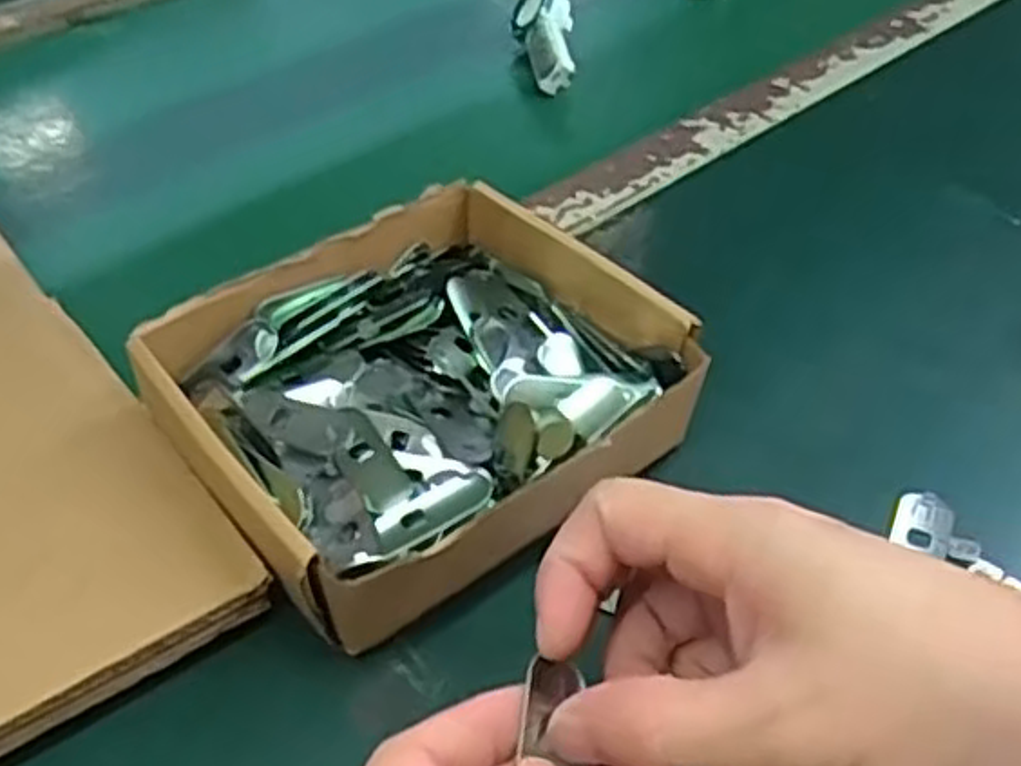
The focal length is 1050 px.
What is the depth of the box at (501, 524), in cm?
38.8
